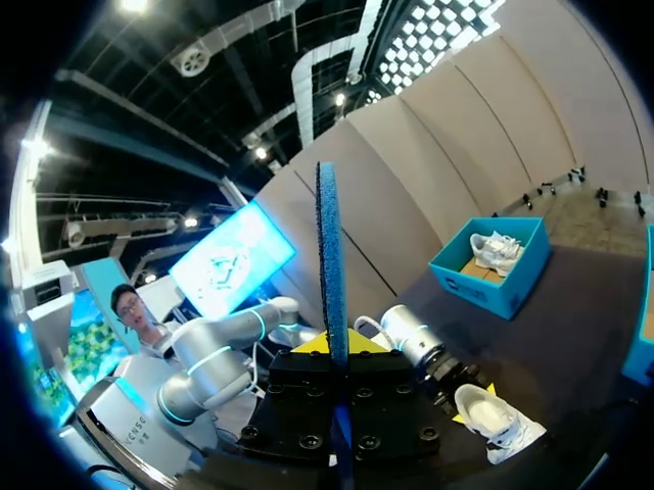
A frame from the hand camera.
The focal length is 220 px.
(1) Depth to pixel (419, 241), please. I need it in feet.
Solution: 6.3 ft
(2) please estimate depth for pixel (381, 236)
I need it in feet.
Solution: 6.4 ft
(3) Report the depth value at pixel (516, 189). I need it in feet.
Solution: 6.0 ft
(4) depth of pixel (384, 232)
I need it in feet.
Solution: 6.4 ft
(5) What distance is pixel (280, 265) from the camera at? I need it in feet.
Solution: 6.2 ft
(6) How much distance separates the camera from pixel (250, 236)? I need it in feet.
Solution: 5.8 ft
